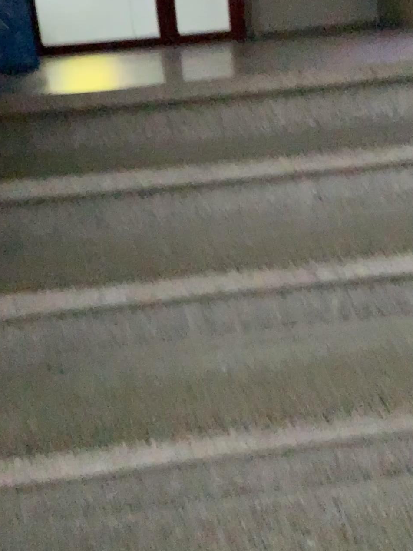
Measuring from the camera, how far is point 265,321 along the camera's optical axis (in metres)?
1.45

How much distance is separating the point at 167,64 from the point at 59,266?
871 mm

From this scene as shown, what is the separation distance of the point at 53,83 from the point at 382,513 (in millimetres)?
2153

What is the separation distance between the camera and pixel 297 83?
185 cm

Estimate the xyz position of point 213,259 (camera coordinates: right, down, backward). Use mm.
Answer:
(15, -36, -1565)

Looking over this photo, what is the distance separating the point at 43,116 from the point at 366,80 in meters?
0.91

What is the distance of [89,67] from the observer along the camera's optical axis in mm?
2682

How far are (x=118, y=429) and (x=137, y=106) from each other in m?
0.99

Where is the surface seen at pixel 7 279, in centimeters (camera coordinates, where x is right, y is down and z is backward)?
(-43, 1, -154)

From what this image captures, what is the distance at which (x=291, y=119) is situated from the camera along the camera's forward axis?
1.86m

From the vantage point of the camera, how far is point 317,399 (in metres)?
1.24

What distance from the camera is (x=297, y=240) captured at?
156 centimetres

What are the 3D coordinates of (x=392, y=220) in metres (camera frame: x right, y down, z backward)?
(0.42, -0.12, -1.57)

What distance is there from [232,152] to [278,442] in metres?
0.83

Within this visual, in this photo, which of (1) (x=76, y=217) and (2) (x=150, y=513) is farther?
(1) (x=76, y=217)

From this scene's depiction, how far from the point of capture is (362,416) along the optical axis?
1.20 m

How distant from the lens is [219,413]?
1216 millimetres

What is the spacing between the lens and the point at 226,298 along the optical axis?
1.43 metres

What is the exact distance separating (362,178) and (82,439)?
2.94ft
